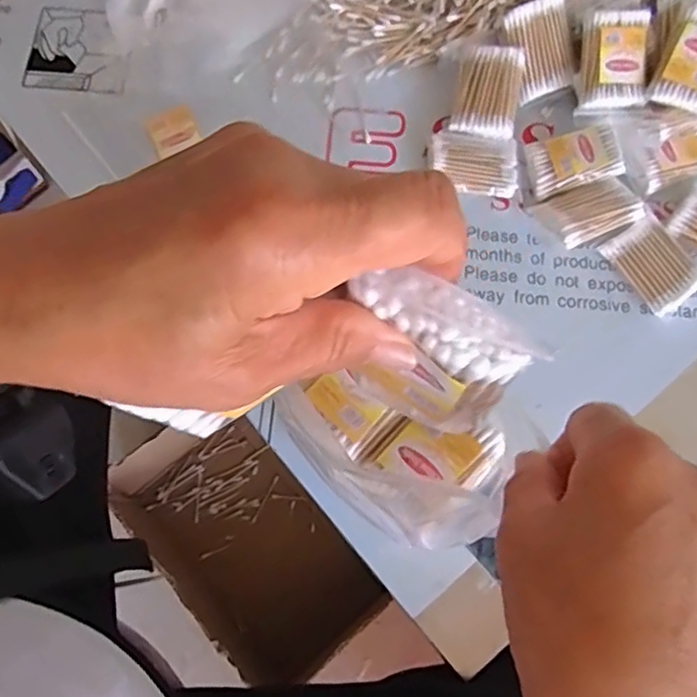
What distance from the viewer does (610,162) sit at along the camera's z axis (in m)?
0.522

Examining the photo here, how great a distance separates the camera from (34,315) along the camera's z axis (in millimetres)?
153

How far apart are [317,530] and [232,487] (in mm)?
139

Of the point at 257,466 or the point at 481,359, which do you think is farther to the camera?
the point at 257,466

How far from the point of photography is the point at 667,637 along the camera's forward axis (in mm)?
165

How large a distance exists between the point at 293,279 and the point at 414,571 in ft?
1.219

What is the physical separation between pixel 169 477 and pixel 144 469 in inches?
3.04

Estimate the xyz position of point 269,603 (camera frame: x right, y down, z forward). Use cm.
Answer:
(-11.1, 35.7, 86.0)

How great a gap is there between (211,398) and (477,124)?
44.7 cm

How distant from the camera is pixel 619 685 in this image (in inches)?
6.32

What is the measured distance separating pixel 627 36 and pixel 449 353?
474 millimetres

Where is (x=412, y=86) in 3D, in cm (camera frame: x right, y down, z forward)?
(5.9, -24.0, 58.7)

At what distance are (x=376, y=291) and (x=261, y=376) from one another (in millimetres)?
42

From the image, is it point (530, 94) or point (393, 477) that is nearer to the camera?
point (393, 477)

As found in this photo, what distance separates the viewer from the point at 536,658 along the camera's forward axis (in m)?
0.176

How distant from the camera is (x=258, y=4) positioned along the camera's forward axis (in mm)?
604

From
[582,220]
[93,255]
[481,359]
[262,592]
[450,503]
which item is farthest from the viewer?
[262,592]

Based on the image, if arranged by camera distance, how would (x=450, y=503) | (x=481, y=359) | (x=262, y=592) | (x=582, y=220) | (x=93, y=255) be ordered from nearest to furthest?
1. (x=93, y=255)
2. (x=481, y=359)
3. (x=450, y=503)
4. (x=582, y=220)
5. (x=262, y=592)

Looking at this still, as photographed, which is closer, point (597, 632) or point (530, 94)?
point (597, 632)

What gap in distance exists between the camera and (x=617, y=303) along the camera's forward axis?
52.2 cm

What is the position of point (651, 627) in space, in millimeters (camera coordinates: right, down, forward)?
(83, 76, 166)

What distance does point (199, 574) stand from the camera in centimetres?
86.6

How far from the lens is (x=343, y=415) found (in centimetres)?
34.1
